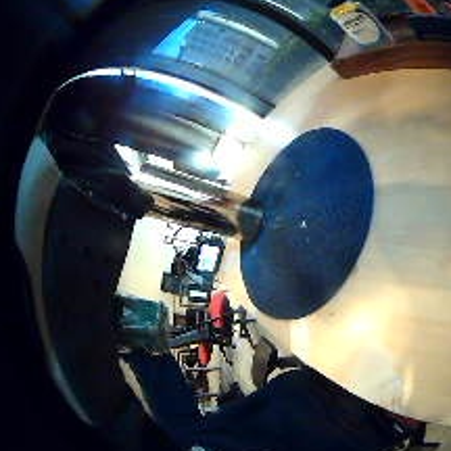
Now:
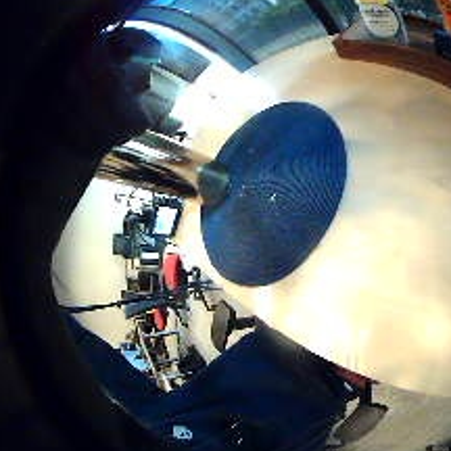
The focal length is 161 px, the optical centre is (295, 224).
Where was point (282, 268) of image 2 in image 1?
[319, 297]
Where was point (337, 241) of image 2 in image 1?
[373, 260]
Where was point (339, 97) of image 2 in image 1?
[350, 114]
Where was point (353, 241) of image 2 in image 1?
[391, 257]
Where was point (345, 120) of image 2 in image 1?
[361, 133]
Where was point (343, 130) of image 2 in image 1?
[361, 144]
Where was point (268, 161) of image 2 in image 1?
[296, 191]
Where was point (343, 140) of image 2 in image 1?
[364, 154]
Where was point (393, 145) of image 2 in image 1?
[413, 144]
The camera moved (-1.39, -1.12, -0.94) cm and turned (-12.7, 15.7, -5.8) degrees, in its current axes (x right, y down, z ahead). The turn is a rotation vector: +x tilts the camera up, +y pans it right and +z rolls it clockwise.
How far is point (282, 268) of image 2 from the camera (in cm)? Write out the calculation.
In image 1: (319, 297)
Lens distortion: too large to triangulate
Estimated depth ≈ 18.7 cm
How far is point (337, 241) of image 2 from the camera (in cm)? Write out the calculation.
In image 1: (373, 260)
Lens distortion: too large to triangulate
Estimated depth ≈ 15.5 cm
